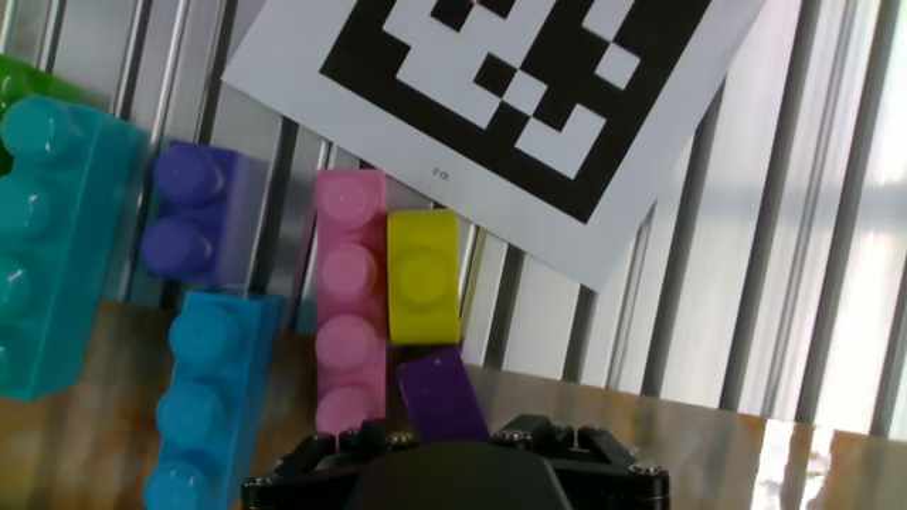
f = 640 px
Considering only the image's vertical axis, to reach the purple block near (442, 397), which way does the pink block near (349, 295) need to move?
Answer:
Down
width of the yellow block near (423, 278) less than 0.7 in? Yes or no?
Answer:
No
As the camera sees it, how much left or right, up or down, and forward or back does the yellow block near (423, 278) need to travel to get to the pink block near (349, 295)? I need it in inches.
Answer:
1.3 in left, 0.3 in down, 0.5 in forward
